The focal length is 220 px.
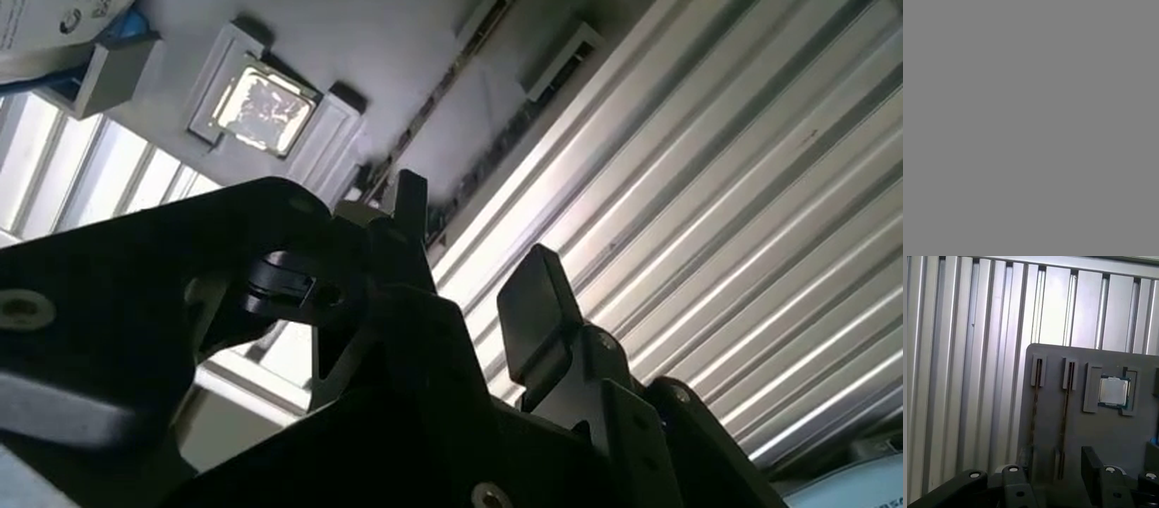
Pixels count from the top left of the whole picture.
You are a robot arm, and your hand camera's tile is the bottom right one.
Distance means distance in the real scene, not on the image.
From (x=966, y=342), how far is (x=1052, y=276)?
131 mm

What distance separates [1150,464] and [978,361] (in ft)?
0.791

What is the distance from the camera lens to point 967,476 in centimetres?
10.2

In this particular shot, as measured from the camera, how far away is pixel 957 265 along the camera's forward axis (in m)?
0.268

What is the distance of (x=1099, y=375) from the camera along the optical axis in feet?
0.851

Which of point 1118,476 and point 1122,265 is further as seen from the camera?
point 1122,265

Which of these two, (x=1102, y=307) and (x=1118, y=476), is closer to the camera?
(x=1118, y=476)

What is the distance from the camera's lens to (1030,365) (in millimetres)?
264

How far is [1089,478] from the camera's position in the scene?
0.123 meters

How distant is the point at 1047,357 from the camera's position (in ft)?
0.867

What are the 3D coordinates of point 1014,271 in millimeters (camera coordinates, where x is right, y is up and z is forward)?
(-22, 132, 268)

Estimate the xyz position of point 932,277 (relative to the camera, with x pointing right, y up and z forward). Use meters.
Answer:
(-0.119, 0.125, 0.269)

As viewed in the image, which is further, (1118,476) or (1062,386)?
(1062,386)

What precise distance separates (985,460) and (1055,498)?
9.9cm

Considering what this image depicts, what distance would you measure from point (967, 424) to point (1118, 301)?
23.8cm

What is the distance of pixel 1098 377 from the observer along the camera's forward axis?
0.851ft

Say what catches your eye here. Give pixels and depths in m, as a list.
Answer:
- flat grey plastic parts tray (1114, 436): 0.270 m
- square silver processor chip (1112, 390): 0.260 m

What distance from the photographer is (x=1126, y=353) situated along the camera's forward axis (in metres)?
0.266
